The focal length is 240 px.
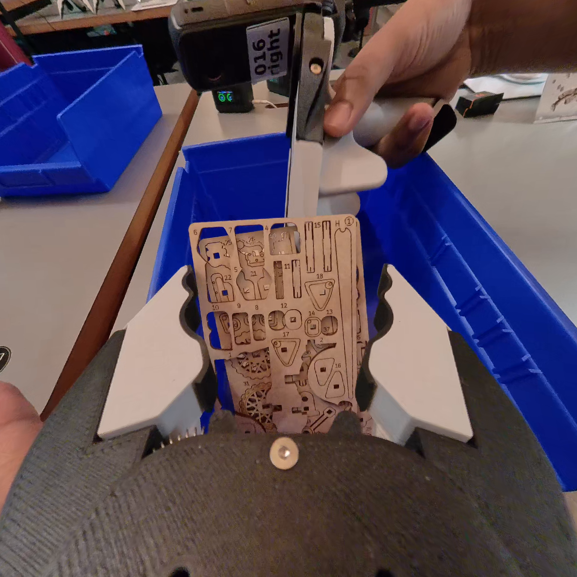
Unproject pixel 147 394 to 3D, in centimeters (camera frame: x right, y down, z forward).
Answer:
(-3.8, 2.9, 6.5)

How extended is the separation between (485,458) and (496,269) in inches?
5.29

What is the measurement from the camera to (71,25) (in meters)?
1.21

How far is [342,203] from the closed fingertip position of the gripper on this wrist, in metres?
0.08

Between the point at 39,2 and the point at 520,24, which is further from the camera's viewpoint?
the point at 39,2

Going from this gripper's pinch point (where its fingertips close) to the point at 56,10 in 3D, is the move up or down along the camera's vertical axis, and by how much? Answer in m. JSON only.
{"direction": "up", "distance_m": 1.538}

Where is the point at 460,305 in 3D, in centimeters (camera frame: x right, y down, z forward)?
(12.4, 1.2, 17.5)

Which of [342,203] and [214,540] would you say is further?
[342,203]

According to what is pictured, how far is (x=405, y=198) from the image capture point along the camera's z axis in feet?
0.75

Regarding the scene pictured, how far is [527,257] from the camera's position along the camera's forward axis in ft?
0.85

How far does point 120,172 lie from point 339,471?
49.4cm

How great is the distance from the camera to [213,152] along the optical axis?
24.0 cm

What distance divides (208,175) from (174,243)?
0.12m

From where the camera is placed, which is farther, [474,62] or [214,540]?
[474,62]

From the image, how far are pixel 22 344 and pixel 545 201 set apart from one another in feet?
1.99

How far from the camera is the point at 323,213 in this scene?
18.6 centimetres

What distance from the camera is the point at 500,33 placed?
15.5 cm

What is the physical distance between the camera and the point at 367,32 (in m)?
2.76

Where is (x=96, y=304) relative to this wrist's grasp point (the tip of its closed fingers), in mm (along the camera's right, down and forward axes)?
(-206, 32, 107)

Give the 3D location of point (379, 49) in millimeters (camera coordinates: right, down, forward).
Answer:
(52, -136, 138)

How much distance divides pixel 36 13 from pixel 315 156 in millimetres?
2380

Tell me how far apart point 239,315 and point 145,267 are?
0.752ft

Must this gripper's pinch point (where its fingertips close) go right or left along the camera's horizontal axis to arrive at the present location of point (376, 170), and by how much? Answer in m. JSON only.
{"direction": "right", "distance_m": 0.053}

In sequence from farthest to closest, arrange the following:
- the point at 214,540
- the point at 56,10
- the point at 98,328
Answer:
the point at 56,10 > the point at 98,328 > the point at 214,540

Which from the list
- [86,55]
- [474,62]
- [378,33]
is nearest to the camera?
[378,33]

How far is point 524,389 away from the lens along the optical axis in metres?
0.14

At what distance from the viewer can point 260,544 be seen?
39 mm
